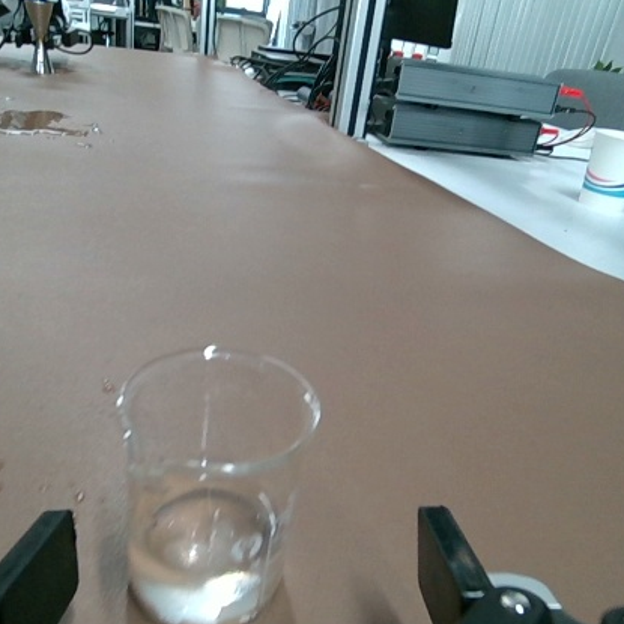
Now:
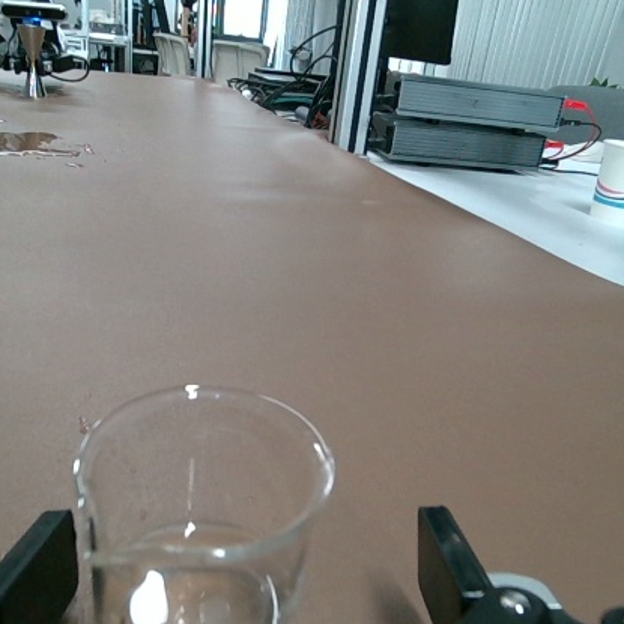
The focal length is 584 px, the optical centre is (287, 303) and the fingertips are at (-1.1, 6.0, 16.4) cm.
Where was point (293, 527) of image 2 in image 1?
[286, 453]
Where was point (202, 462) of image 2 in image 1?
[213, 416]
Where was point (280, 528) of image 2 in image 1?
[275, 455]
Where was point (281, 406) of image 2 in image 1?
[280, 365]
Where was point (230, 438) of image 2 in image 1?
[236, 394]
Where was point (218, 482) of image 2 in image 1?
[226, 435]
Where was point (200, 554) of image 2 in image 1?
[214, 470]
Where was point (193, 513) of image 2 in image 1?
[206, 453]
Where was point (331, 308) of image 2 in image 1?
[327, 287]
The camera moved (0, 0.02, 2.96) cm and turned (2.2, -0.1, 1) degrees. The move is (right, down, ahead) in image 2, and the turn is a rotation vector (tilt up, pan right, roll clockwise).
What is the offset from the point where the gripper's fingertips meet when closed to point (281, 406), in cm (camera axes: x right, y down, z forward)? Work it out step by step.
Same point in image 1: (280, 365)
Lens distortion: small, but there's too little parallax to triangulate reliably
Depth ≈ 23.8 cm
Right of the camera = (x - centre x) × depth / focal length = (281 - 287) × 23.8 / 584 = -0.2 cm
Down from the camera = (y - centre y) × depth / focal length = (406 - 303) × 23.8 / 584 = 4.2 cm
From the fingertips = (right, down, depth) - fingertips = (-0.2, 4.2, 23.8) - (-1.1, 6.0, 16.4) = (0.9, -1.8, 7.4) cm
Between the fingers? no
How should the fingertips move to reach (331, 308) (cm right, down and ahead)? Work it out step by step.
Same point in image 1: (327, 287)
Lens distortion: small
Corrected for the turn = (327, 287) rotated by (-2.2, 0.1, -1) degrees = (328, 309)
Shift in x = 328 - 331 = -3 px, too small to triangulate
Depth ≈ 33.3 cm
Right of the camera = (x - centre x) × depth / focal length = (331 - 287) × 33.3 / 584 = 2.5 cm
Down from the camera = (y - centre y) × depth / focal length = (308 - 303) × 33.3 / 584 = 0.3 cm
From the fingertips = (right, down, depth) - fingertips = (2.5, 0.3, 33.3) - (-1.1, 6.0, 16.4) = (3.6, -5.7, 16.9) cm
Between the fingers? no
